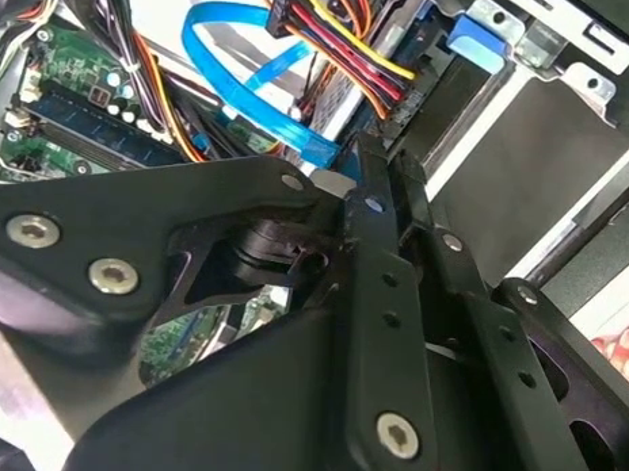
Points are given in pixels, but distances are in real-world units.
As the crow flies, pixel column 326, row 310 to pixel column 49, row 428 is 43 mm.
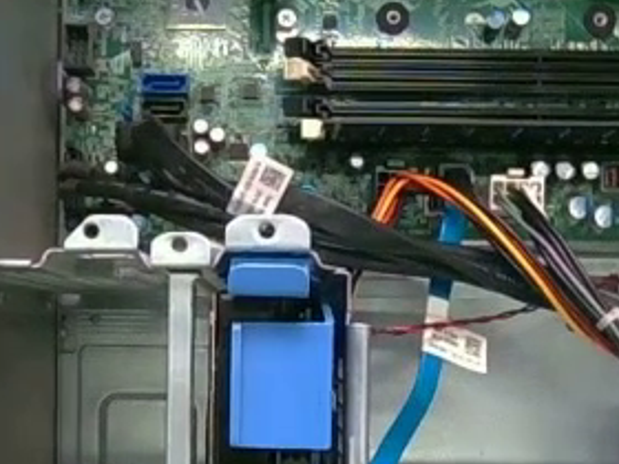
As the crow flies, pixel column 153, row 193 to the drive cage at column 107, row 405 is 102 mm.
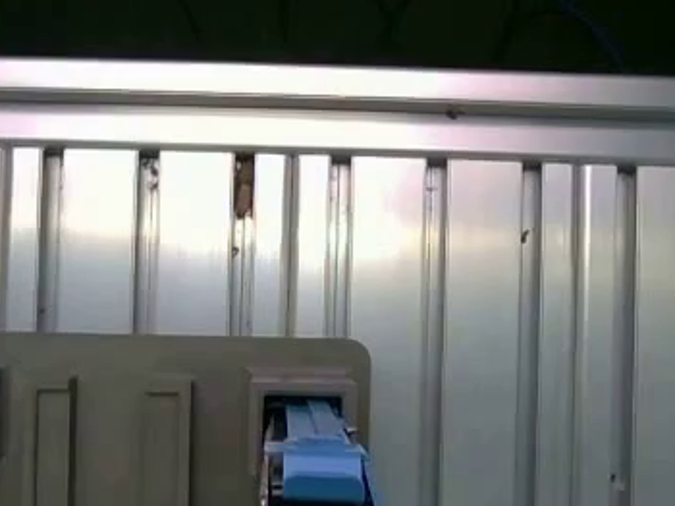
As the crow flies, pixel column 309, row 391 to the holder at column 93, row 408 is 92 mm.
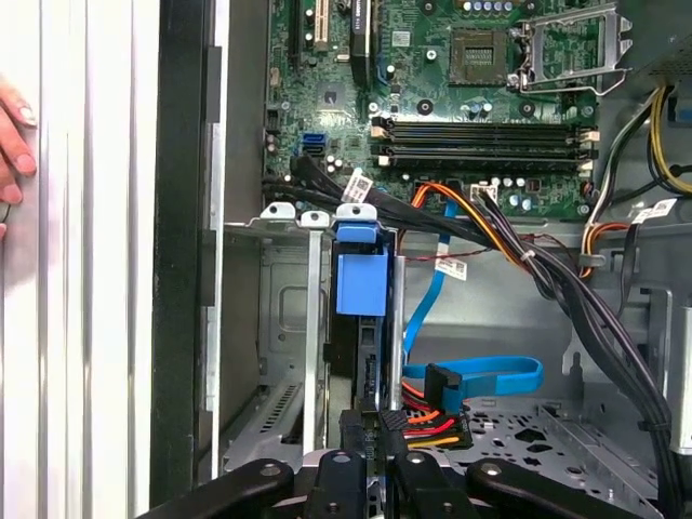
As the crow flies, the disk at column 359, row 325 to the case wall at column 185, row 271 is 78 mm.
